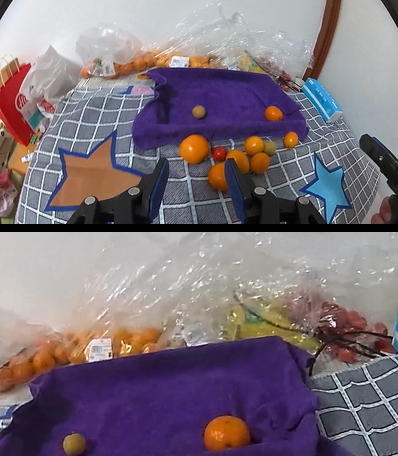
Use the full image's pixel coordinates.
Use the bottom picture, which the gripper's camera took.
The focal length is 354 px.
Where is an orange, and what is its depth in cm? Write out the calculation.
Position in the image: (226, 433)
Edges: (203, 437), (247, 427)
Apparent span = √((247 - 203)² + (437 - 427)²) = 45 px
Real span ≈ 4.2 cm
Depth = focal length · real span / apparent span = 354 · 4.2 / 45 = 33.0 cm
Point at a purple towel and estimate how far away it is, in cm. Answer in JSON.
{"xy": [154, 410], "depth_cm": 41.3}
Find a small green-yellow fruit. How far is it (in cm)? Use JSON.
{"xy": [74, 444], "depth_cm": 34.8}
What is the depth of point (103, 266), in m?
0.493
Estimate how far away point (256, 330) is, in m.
0.485
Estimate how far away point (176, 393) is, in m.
0.436
